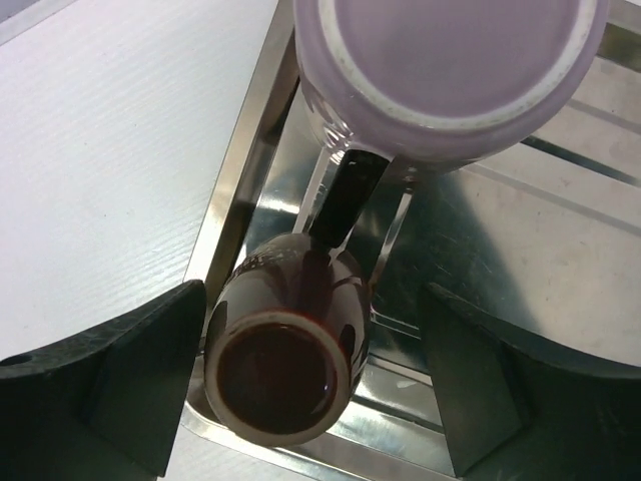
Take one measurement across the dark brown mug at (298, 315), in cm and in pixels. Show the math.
Actual span: about 7.0 cm
Edge pixels: (246, 438), (327, 249)
Apparent span = sqrt((327 - 246)^2 + (438 - 249)^2) = 206 px
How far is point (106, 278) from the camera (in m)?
0.20
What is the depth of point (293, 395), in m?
0.11
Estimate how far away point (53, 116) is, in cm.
19.1
